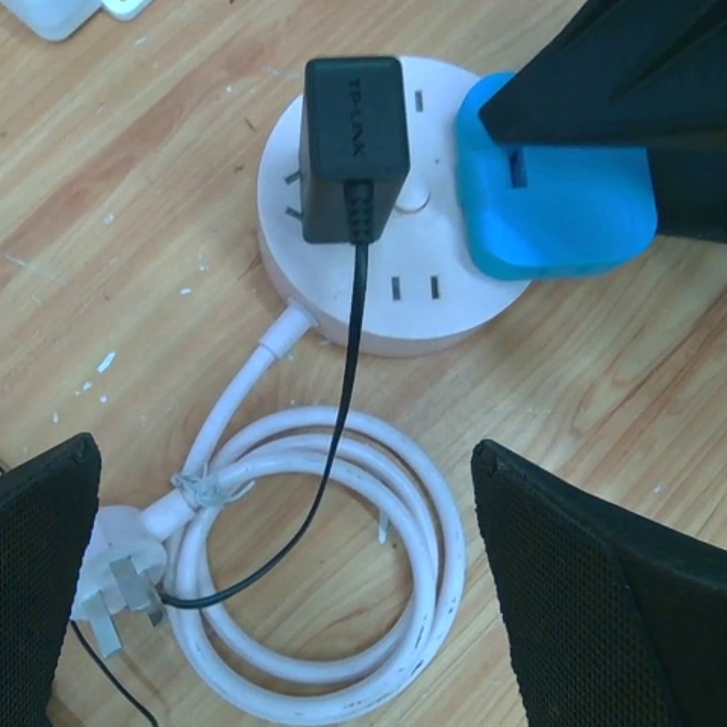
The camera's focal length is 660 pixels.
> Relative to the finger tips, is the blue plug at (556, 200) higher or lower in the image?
The blue plug at (556, 200) is higher in the image.
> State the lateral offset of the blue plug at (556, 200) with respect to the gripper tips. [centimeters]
The off-center distance of the blue plug at (556, 200) from the gripper centerline is 8.2 cm to the right.
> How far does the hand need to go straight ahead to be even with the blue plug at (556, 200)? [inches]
Only counting the approach direction, the blue plug at (556, 200) is forward of the fingertip plane by 3.5 in.
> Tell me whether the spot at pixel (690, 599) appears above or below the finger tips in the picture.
The spot at pixel (690, 599) appears below the finger tips in the picture.
